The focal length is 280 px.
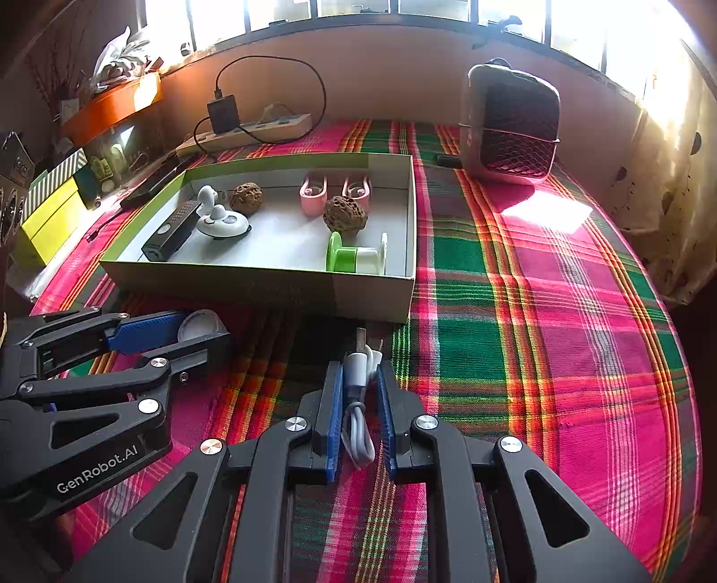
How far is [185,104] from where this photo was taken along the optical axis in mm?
409

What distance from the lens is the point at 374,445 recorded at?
0.108 m

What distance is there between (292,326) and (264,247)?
0.249 feet

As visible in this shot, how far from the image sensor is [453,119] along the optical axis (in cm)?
40.0

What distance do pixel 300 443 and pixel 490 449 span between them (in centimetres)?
5.8

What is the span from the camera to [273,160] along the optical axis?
0.224 m

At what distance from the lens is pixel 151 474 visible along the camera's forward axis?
9.1 cm

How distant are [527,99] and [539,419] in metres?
0.274

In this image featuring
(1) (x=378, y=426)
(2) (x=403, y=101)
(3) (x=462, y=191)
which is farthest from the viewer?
(2) (x=403, y=101)

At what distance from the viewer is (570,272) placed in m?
0.168

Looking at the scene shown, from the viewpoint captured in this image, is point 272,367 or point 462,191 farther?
point 462,191

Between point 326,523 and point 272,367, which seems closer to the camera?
point 326,523

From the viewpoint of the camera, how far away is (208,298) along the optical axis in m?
0.155

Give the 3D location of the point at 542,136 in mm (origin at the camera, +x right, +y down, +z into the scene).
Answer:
(191, -169, 198)

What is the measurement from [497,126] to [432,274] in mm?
178

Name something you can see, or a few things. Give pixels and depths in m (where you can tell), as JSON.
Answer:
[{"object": "white cap", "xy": [199, 324], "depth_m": 0.129}, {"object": "coiled white cable", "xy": [356, 403]}, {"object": "box", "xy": [268, 287], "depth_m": 0.135}, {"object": "plaid cloth", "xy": [537, 314], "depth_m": 0.146}]

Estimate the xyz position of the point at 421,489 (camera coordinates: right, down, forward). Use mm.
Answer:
(27, 79, 94)

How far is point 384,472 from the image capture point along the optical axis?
0.100 meters
